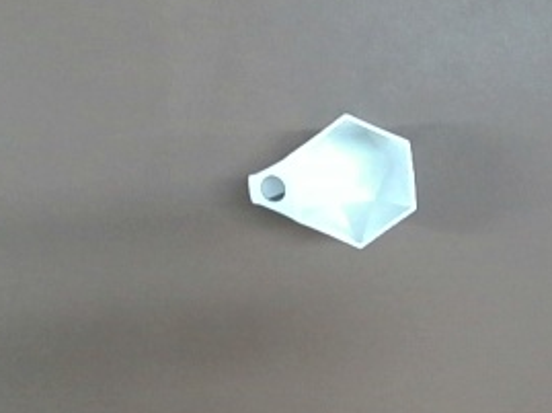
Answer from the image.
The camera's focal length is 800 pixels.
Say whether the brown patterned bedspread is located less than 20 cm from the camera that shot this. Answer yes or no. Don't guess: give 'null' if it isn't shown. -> null
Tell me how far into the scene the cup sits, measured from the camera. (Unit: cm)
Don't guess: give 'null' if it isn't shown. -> 55.5 cm
